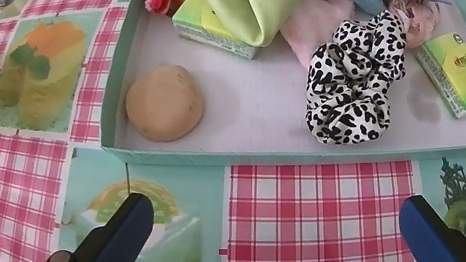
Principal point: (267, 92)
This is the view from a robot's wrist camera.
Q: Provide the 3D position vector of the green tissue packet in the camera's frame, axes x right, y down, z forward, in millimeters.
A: 137, -26, 186
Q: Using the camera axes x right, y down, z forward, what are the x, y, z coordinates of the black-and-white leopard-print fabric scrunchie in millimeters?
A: 49, -14, 178
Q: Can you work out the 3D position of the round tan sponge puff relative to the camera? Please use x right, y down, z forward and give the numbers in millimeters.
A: -64, -3, 168
